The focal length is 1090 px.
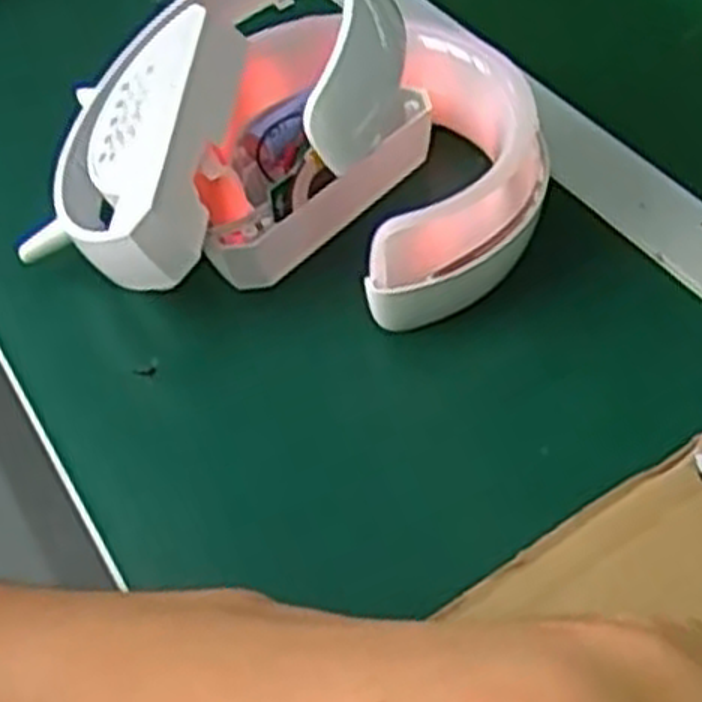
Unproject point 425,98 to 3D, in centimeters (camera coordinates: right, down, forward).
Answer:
(3.3, -11.3, 48.2)

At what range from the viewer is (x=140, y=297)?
1.400ft

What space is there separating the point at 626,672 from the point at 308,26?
15.17 inches

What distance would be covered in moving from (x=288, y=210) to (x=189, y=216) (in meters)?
0.043

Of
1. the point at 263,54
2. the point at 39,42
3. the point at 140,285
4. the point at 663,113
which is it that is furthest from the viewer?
the point at 663,113

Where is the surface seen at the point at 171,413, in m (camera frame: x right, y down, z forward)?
(-0.069, 0.024, 0.423)

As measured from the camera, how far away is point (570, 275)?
1.457ft

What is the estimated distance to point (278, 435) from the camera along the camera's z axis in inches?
16.96

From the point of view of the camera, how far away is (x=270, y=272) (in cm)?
44.4

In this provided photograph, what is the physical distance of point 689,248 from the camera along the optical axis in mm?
453

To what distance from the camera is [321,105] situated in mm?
371

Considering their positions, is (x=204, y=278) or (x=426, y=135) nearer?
(x=204, y=278)

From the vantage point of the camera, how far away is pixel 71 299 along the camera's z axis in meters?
0.438

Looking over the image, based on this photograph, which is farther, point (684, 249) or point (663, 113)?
point (663, 113)

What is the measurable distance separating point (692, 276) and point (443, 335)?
0.108m

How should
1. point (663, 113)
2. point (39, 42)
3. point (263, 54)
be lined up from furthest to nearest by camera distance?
point (663, 113) → point (39, 42) → point (263, 54)

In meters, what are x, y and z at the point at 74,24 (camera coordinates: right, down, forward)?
(-0.182, -0.215, 0.711)

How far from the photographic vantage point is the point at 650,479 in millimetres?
372

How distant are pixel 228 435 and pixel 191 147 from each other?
4.39 inches

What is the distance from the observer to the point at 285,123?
43.5 cm

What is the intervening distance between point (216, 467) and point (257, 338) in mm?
53

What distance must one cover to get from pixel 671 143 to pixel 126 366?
91.5 cm
